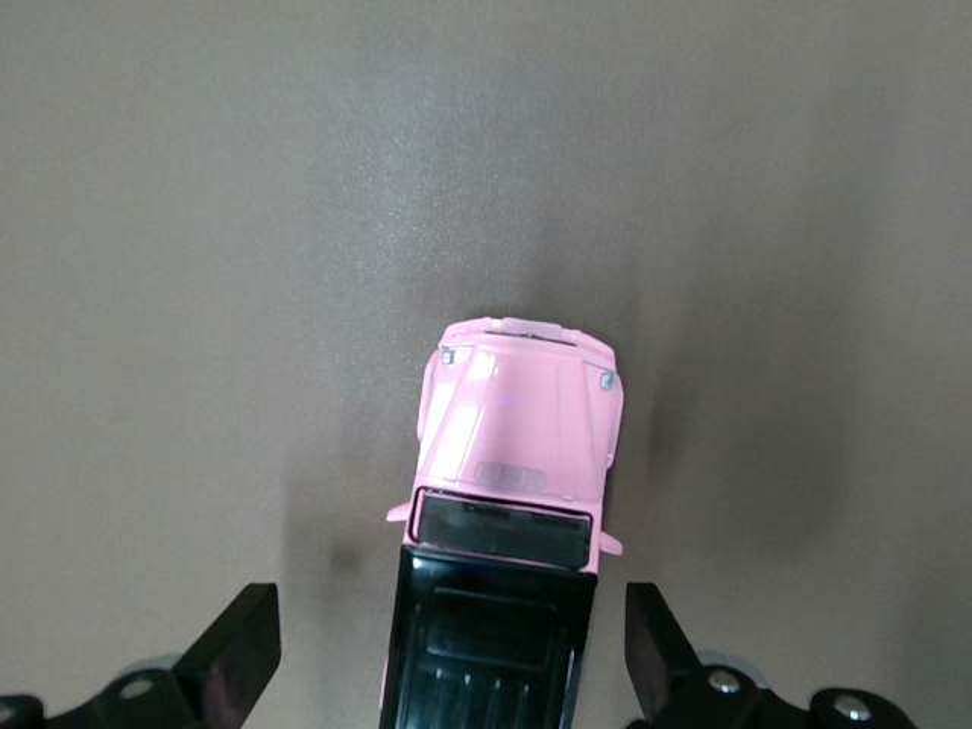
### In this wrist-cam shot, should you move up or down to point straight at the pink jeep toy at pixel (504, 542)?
up

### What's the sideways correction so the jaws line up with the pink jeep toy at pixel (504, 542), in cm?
1.4cm to the right

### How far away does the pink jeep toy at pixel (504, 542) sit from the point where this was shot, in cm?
13.2cm

